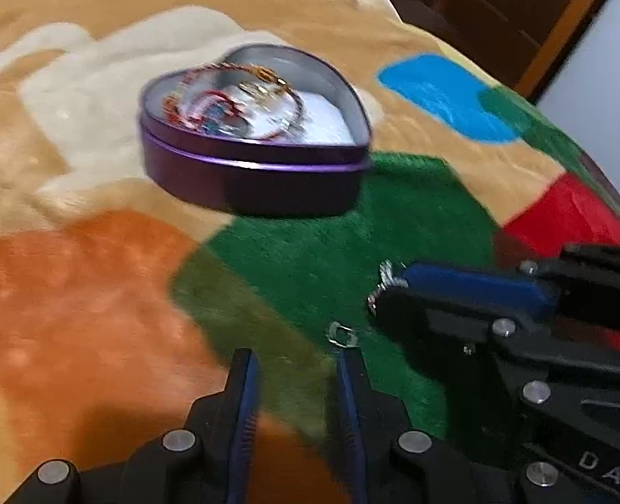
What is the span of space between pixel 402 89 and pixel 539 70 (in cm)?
104.3

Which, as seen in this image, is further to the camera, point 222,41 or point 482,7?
point 482,7

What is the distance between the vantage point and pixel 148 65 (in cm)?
22.0

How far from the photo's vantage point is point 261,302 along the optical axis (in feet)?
0.487

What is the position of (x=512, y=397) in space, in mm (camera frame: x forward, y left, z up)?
(89, -49, -35)

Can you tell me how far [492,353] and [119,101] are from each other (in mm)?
208

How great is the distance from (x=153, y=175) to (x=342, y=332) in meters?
0.101

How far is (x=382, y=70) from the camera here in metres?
0.269

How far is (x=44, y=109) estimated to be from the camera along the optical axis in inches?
6.96

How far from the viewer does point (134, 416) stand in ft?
0.303

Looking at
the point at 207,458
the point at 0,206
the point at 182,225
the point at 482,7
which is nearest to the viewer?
the point at 207,458

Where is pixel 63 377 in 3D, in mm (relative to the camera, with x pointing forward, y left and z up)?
(89, 62, -31)

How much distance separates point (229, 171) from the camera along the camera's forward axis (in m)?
0.155

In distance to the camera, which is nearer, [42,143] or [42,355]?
[42,355]

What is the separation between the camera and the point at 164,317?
0.398 ft

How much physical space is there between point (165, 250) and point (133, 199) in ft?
0.093

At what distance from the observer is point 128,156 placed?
17.8 centimetres

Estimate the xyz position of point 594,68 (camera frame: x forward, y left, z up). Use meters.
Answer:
(0.880, -0.784, 0.505)

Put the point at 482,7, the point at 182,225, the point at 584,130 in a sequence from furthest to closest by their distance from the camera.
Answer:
the point at 482,7, the point at 584,130, the point at 182,225

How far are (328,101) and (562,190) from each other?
15.5cm

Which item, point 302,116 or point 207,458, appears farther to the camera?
point 302,116

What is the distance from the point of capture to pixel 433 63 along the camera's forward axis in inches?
11.57

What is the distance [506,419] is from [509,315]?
0.036m
